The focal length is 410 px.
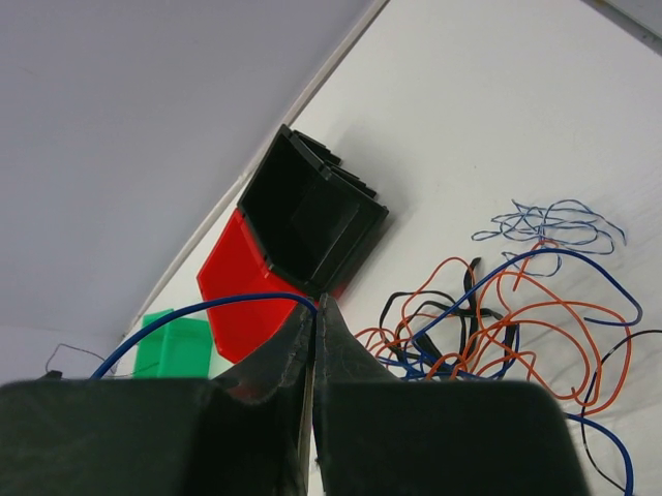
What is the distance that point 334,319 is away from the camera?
4.45 inches

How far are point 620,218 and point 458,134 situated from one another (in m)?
0.16

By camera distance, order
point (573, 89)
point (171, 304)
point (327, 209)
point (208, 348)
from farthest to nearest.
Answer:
point (171, 304), point (208, 348), point (327, 209), point (573, 89)

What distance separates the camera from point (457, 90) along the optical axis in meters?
0.39

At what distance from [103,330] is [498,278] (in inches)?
40.88

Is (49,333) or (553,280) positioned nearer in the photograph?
(553,280)

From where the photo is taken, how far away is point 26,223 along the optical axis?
2.418ft

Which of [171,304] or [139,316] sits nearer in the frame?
[171,304]

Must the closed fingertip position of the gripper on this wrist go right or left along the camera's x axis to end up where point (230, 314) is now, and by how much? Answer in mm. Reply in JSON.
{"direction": "left", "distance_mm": 121}

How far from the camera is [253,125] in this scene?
67.7 centimetres

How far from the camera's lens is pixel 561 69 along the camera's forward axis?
0.32 metres

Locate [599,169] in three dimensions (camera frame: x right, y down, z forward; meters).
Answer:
(0.184, -0.056, 0.279)

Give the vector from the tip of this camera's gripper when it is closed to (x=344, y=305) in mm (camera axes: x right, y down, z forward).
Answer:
(18, 39, 291)

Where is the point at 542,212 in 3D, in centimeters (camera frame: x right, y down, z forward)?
(15.6, -2.9, 30.2)

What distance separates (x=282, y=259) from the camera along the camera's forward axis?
1.431 ft

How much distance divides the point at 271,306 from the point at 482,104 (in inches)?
13.49

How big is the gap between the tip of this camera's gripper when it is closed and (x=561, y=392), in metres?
0.20

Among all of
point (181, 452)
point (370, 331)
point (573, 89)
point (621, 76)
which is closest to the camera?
point (181, 452)

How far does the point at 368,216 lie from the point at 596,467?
9.94 inches

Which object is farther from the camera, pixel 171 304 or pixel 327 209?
pixel 171 304

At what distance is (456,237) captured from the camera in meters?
0.35

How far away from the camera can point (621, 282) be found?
0.25 meters

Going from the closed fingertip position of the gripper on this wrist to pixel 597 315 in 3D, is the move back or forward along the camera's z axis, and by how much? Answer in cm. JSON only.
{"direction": "forward", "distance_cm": 10.9}

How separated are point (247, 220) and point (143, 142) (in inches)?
12.01

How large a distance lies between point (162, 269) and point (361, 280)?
2.153 ft

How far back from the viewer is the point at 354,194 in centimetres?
38.5

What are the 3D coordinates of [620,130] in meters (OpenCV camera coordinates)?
(0.196, -0.082, 0.275)
